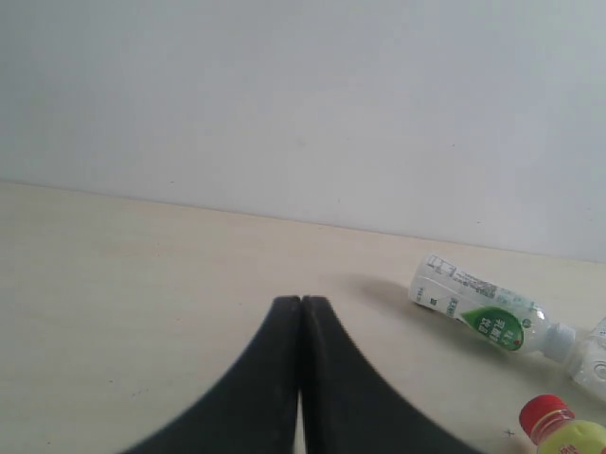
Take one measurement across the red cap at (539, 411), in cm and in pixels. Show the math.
Physical size ≈ 3.8 cm
Edge pixels: (521, 425), (558, 397)
Apparent size = √((558 − 521)² + (425 − 397)²) = 46 px
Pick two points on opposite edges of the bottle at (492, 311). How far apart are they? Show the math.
Physical size ≈ 5.8 cm
Edge pixels: (481, 334), (504, 288)
Apparent size = √((504 − 481)² + (334 − 288)²) = 51 px
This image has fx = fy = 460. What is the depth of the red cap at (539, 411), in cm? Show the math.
Distance = focal length × physical size ÷ apparent size = 460 × 3.8 ÷ 46 = 38.0 cm
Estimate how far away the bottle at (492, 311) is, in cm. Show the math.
Distance = focal length × physical size ÷ apparent size = 460 × 5.8 ÷ 51 = 52.3 cm
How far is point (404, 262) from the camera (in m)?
0.681
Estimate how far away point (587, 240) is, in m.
0.838
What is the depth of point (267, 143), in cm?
66.6
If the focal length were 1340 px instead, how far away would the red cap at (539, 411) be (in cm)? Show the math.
Distance = focal length × physical size ÷ apparent size = 1340 × 3.8 ÷ 46 = 110.7 cm
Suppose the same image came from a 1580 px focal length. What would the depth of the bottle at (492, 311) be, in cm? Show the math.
Distance = focal length × physical size ÷ apparent size = 1580 × 5.8 ÷ 51 = 179.7 cm
